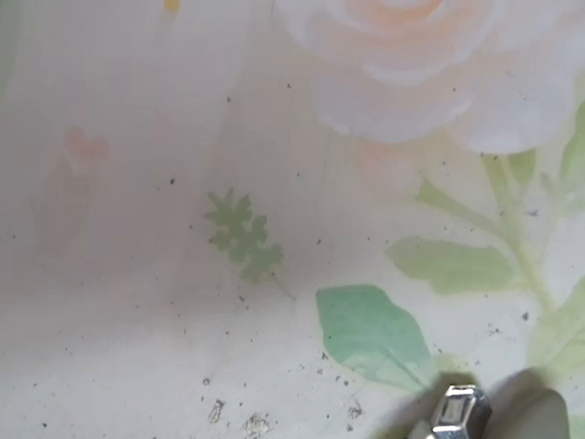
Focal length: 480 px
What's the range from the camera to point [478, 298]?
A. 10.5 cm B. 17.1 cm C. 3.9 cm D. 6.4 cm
B. 17.1 cm
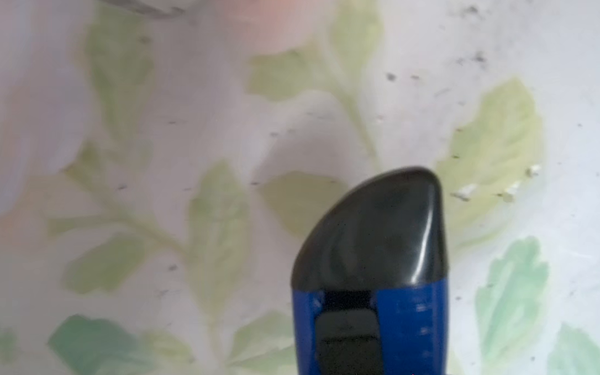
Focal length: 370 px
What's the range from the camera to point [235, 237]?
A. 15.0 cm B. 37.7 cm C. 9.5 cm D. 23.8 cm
A. 15.0 cm
